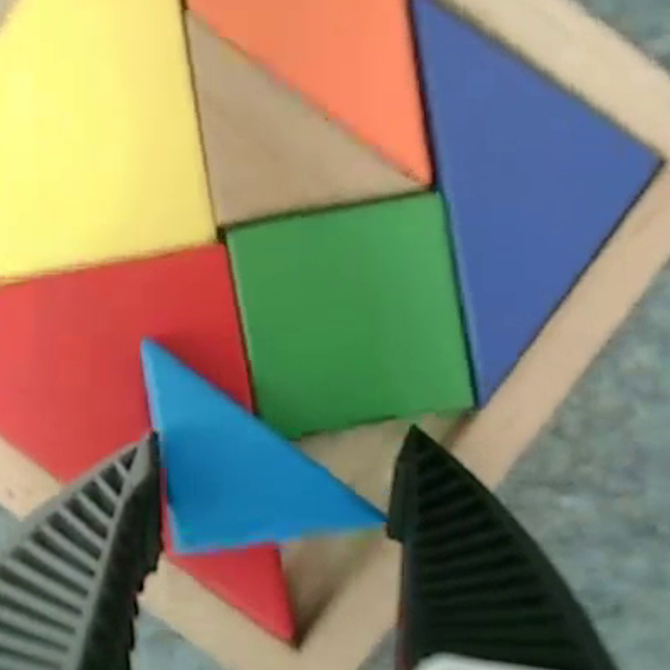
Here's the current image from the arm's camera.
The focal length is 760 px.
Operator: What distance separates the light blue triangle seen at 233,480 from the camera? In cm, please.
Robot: 11.9 centimeters
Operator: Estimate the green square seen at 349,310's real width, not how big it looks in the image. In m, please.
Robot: 0.034 meters
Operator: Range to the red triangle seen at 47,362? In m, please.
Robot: 0.124 meters
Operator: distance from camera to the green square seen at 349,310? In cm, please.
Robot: 12.1 centimeters
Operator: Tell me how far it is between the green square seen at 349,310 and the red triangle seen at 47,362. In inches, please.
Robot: 1.9 inches
